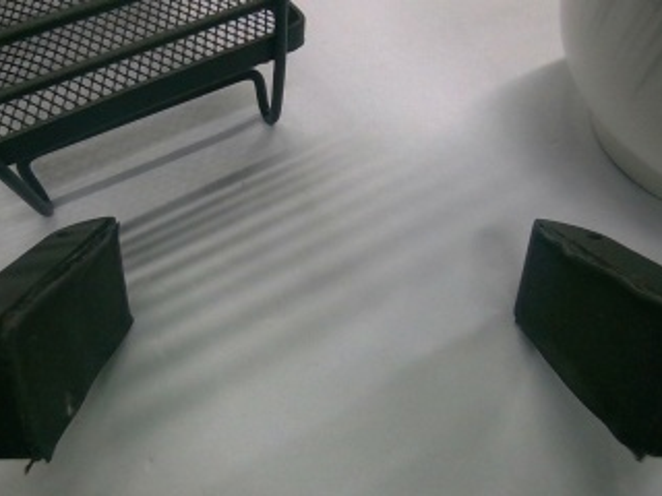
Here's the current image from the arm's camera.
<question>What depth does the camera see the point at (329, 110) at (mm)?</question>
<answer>Approximately 131mm</answer>
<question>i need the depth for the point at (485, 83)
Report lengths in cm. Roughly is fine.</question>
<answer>Approximately 14cm</answer>
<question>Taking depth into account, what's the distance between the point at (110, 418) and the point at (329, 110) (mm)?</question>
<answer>Approximately 97mm</answer>
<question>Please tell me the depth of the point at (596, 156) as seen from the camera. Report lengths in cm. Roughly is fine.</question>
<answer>Approximately 13cm</answer>
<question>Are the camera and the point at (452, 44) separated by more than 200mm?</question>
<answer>No</answer>
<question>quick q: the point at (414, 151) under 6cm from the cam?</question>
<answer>No</answer>
